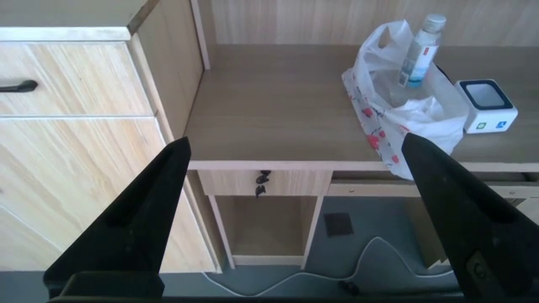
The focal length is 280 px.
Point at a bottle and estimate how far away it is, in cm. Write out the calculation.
Position in the image: (422, 50)
Edge pixels: (406, 55), (429, 65)
Size in pixels = √((429 - 406)² + (65 - 55)²) = 25 px
Physical size ≈ 4.8 cm
Depth = focal length · physical size / size in pixels = 280 · 4.8 / 25 = 53.8 cm
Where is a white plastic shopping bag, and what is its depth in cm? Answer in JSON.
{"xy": [431, 117], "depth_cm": 46.2}
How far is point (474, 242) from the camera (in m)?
0.083
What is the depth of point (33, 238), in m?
0.765
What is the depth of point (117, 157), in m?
0.516
